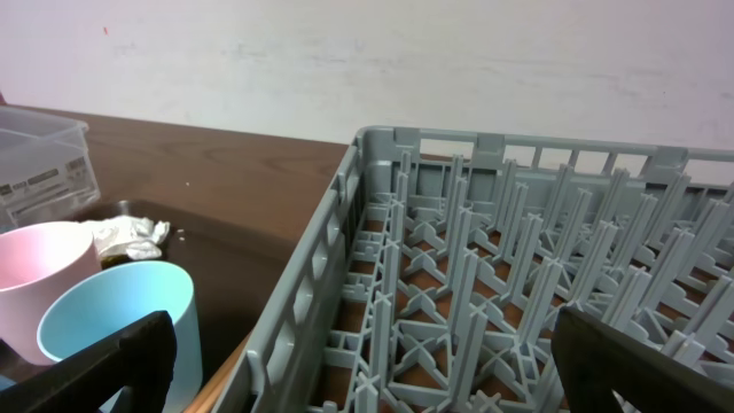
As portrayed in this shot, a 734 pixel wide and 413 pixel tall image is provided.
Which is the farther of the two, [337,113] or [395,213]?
[337,113]

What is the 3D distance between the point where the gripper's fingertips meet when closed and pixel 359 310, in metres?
0.224

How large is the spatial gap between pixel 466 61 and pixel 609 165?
0.241 meters

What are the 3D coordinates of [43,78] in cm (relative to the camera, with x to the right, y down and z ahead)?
(-67.0, -26.3, 77.0)

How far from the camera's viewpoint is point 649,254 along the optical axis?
0.350 meters

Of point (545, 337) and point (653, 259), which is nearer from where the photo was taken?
point (545, 337)

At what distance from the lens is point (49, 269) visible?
280mm

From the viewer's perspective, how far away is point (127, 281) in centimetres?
23.9

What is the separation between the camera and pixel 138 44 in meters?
0.669

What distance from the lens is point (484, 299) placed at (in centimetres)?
30.5

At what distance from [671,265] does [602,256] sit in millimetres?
50

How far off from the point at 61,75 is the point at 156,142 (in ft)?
1.044

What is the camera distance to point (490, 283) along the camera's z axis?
33.8 cm

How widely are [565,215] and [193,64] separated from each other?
638 mm

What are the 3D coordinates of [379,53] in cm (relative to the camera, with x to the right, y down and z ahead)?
(2.3, -22.9, 56.3)

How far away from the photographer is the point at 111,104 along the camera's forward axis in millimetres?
753

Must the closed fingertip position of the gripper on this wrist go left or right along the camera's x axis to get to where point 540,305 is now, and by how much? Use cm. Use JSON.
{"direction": "right", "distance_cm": 12.4}

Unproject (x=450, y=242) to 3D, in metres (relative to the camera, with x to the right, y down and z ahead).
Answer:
(0.086, 0.038, 0.373)

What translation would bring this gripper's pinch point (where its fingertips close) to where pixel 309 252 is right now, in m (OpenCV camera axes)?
(-0.034, -0.004, 0.142)

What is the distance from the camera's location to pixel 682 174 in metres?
0.398

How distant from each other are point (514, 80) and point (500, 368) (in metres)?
0.418

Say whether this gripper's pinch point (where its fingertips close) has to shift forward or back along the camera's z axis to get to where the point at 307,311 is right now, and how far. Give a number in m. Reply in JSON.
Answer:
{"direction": "forward", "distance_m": 0.143}

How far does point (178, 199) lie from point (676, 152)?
0.584 meters

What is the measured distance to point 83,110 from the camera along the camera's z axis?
78.1 cm

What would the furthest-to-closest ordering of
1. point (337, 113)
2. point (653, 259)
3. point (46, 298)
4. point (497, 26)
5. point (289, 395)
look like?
1. point (337, 113)
2. point (497, 26)
3. point (653, 259)
4. point (46, 298)
5. point (289, 395)

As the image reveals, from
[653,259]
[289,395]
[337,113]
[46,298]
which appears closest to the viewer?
[289,395]

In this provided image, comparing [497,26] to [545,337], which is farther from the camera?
[497,26]
